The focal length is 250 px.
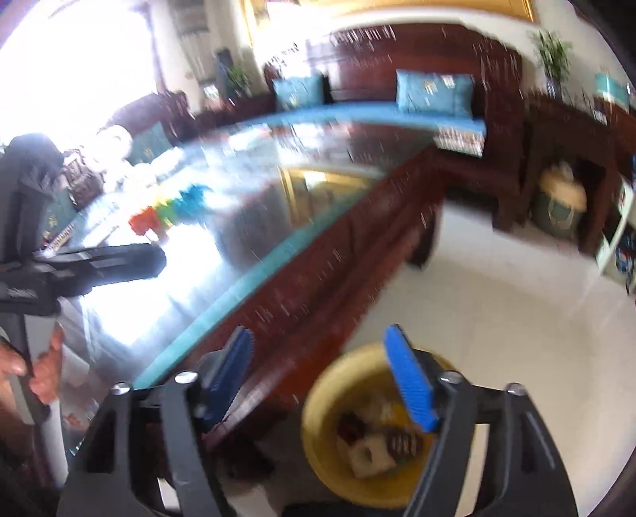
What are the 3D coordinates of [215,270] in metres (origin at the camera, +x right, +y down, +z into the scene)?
(-0.104, 0.004, 0.237)

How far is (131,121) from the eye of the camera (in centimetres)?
144.1

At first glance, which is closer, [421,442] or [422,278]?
[421,442]

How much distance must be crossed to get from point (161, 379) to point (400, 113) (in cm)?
153.2

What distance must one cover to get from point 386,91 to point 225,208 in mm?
1616

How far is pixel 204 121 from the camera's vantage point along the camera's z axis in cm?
157.2

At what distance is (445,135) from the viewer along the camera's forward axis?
85.7cm

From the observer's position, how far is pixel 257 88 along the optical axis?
1.953m

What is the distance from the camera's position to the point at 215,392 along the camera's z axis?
0.069 meters

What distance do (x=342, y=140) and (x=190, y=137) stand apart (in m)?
1.922

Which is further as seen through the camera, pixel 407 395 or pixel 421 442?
pixel 421 442

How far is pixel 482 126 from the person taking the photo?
2.875 feet

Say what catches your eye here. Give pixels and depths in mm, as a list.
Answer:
- wrappers (378, 442): 421 mm

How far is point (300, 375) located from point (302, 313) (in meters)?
0.097

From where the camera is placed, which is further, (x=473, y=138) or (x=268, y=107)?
(x=268, y=107)

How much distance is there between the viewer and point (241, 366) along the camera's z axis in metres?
0.094

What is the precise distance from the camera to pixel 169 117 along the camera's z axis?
1.718 meters

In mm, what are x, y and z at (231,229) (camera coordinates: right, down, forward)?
(-106, -47, 292)
